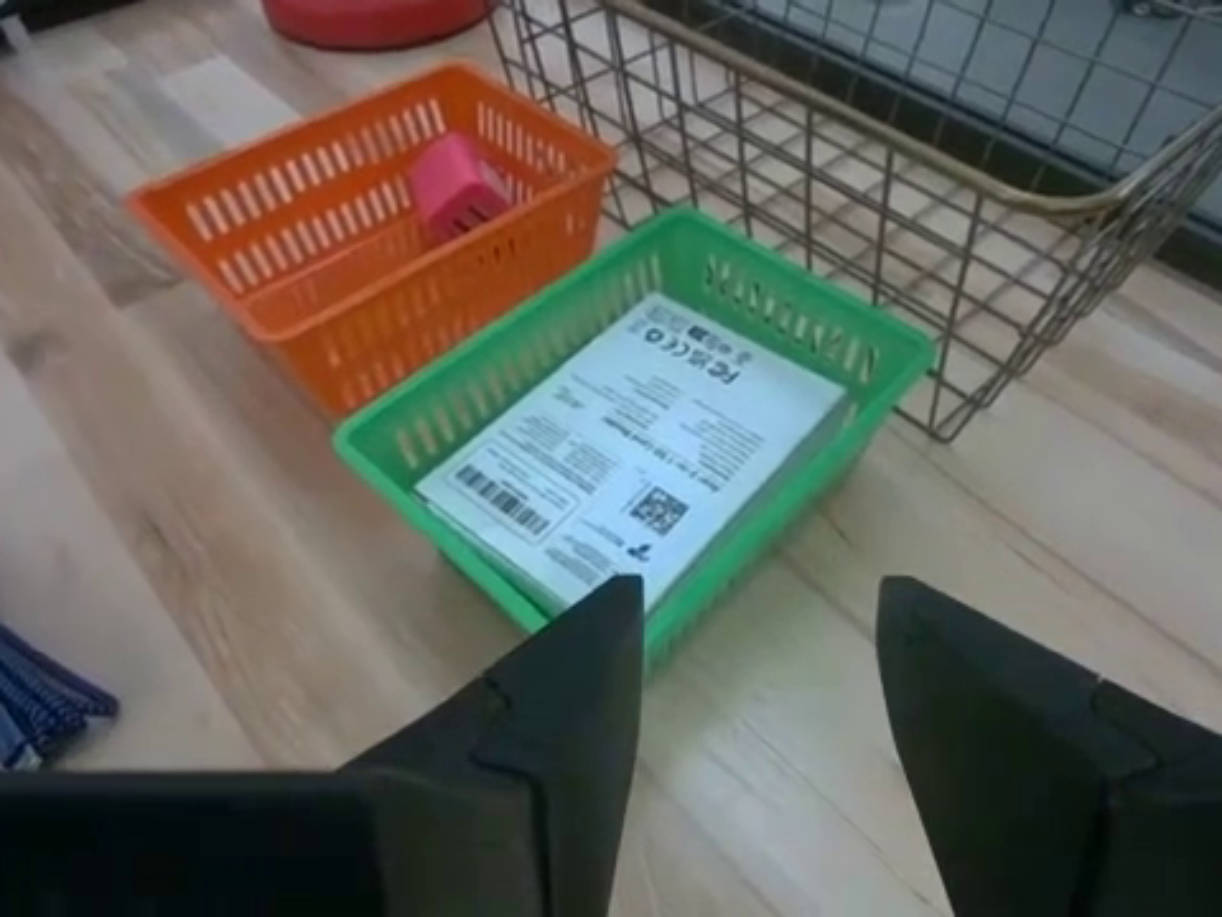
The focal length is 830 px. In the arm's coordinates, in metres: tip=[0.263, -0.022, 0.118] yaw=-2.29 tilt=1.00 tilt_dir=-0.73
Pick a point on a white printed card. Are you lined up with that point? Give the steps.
White printed card: at (630, 447)
Where the gripper would land if lowered vertically: (716, 850)
Gap right in the picture ≈ -0.026 m
Gap up in the picture ≈ 0.110 m
Picture right, in the arm's axes = (cos(yaw), sin(yaw)) = (cos(-2.29), sin(-2.29)) = (-0.659, -0.752)
Picture up, in the arm's axes = (-sin(yaw), cos(yaw)) = (0.752, -0.659)
Move = gap right × picture right + gap up × picture up = -0.026 × (-0.659, -0.752) + 0.110 × (0.752, -0.659) = (0.100, -0.053) m
Target = tip + move = (0.263, -0.022) + (0.100, -0.053) = (0.363, -0.075) m
Distance to move = √(0.100² + (-0.053)²) = 0.113 m
Lined up (within 0.02 m)? 0.113 ≥ 0.02, so no
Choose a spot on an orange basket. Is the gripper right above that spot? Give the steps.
Orange basket: at (301, 255)
Where the gripper would land if lowered vertically: (716, 850)
Gap right in the picture ≈ -0.176 m
Gap up in the picture ≈ 0.238 m
Picture right, in the arm's axes = (cos(yaw), sin(yaw)) = (cos(-2.29), sin(-2.29)) = (-0.659, -0.752)
Picture up, in the arm's axes = (-sin(yaw), cos(yaw)) = (0.752, -0.659)
Move = gap right × picture right + gap up × picture up = -0.176 × (-0.659, -0.752) + 0.238 × (0.752, -0.659) = (0.295, -0.024) m
Target = tip + move = (0.263, -0.022) + (0.295, -0.024) = (0.558, -0.046) m
Distance to move = √(0.295² + (-0.024)²) = 0.296 m
Lined up (within 0.02 m)? 0.296 ≥ 0.02, so no
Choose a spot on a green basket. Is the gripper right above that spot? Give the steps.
Green basket: at (454, 551)
Where the gripper would land if lowered vertically: (716, 850)
Gap right in the picture ≈ -0.070 m
Gap up in the picture ≈ 0.061 m
Picture right, in the arm's axes = (cos(yaw), sin(yaw)) = (cos(-2.29), sin(-2.29)) = (-0.659, -0.752)
Picture up, in the arm's axes = (-sin(yaw), cos(yaw)) = (0.752, -0.659)
Move = gap right × picture right + gap up × picture up = -0.070 × (-0.659, -0.752) + 0.061 × (0.752, -0.659) = (0.092, 0.012) m
Target = tip + move = (0.263, -0.022) + (0.092, 0.012) = (0.355, -0.010) m
Distance to move = √(0.092² + 0.012²) = 0.093 m
Lined up (within 0.02 m)? 0.093 ≥ 0.02, so no
